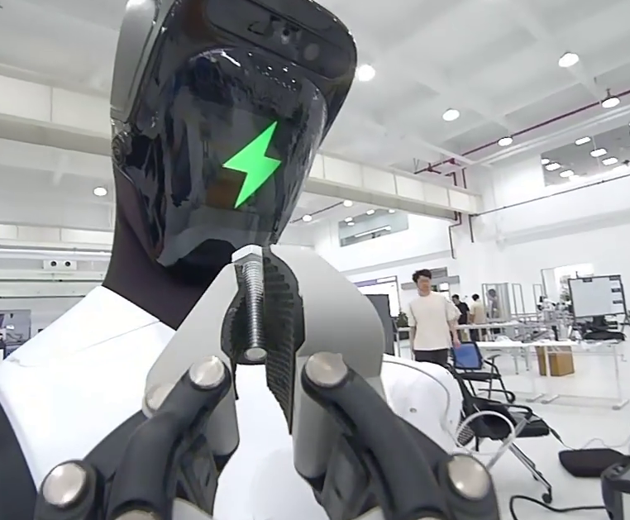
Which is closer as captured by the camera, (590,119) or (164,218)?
(164,218)

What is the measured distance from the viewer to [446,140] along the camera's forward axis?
23.812 ft

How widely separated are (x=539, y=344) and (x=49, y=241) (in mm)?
7292

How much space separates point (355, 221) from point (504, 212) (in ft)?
9.565

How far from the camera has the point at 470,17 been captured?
465.3 centimetres

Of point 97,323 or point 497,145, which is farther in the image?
point 497,145

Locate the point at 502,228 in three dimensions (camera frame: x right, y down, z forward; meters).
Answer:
(3.445, -0.578, 7.607)

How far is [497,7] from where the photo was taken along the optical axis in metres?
4.541

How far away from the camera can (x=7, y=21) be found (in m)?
3.682

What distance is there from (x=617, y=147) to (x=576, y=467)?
6.159 meters

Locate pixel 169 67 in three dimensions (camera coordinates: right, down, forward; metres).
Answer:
(-0.093, -0.119, 0.242)

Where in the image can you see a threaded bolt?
(251, 317)

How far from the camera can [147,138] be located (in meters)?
0.264

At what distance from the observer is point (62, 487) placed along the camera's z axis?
62mm

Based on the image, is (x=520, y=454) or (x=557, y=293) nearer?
(x=520, y=454)

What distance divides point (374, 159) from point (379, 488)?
301.02 inches

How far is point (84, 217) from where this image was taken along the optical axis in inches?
250.07

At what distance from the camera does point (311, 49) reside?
10.77 inches
